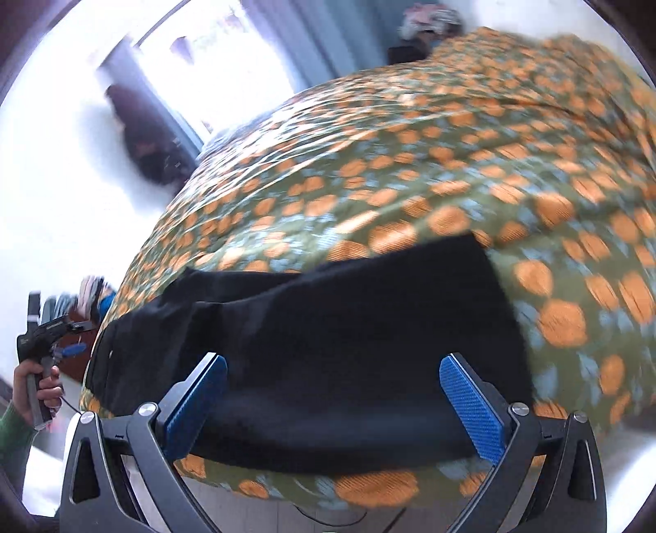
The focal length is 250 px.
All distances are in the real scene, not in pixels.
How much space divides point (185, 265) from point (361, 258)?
341 mm

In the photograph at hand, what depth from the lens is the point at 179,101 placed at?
6.447 feet

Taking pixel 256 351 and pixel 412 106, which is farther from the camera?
pixel 412 106

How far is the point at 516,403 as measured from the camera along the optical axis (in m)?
0.062

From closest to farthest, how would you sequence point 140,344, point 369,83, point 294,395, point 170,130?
point 294,395, point 140,344, point 369,83, point 170,130

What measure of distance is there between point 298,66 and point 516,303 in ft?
8.359

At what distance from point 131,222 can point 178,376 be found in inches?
94.38

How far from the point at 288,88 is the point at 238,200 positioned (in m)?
2.197

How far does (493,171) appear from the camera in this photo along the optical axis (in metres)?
0.256

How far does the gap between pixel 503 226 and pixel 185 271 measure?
0.408 metres

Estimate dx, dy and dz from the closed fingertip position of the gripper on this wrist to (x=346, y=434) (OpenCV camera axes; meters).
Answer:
(0.009, 0.063, 0.015)

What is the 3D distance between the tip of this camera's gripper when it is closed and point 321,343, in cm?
7.2

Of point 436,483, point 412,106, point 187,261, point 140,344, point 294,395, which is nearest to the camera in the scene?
point 436,483

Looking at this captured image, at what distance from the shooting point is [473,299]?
168mm

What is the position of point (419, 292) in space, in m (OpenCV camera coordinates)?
(0.070, 0.008, 0.192)

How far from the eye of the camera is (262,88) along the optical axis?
2059mm

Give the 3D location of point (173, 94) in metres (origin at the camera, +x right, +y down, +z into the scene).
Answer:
(-1.816, -2.161, 1.853)

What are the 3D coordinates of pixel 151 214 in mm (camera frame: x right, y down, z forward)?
(-1853, -696, 2053)

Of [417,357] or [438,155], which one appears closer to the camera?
[417,357]

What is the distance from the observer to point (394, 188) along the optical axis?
0.316m

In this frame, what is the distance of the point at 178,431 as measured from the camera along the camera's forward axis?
0.061 meters

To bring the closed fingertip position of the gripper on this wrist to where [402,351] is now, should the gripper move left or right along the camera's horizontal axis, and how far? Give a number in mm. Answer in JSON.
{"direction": "right", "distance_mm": 48}

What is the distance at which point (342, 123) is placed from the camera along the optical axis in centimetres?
59.6

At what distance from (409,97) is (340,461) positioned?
32.01 inches

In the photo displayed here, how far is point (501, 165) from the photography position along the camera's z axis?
0.256 meters

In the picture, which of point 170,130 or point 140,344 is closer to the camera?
point 140,344

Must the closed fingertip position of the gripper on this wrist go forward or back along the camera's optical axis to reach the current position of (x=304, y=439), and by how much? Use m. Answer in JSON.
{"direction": "forward", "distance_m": 0.021}
